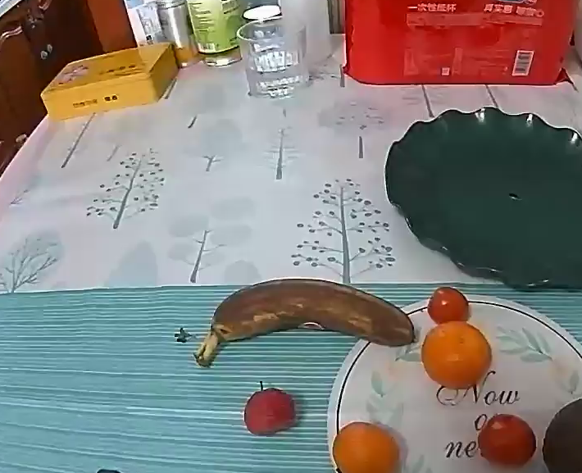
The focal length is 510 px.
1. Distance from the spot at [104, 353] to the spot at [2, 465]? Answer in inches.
5.0
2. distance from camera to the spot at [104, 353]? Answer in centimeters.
37.9
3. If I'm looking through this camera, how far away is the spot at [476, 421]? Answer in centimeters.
30.0
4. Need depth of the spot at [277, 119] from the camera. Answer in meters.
0.579
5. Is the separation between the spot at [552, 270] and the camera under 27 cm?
no
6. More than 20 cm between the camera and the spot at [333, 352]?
yes
